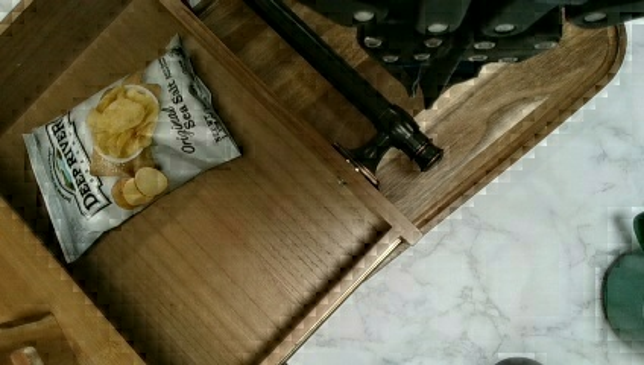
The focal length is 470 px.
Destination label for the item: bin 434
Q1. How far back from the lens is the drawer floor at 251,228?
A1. 0.427m.

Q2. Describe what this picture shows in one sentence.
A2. A bag of Deep River Original Sea Salt chips lies in an open wooden drawer with a dark bar handle, above a white marbled surface, with part of a black gripper at the top.

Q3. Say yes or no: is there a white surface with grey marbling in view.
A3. Yes, there is.

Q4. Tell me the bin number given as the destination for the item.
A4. Bin 434

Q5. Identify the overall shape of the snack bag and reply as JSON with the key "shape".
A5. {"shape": "rectangular"}

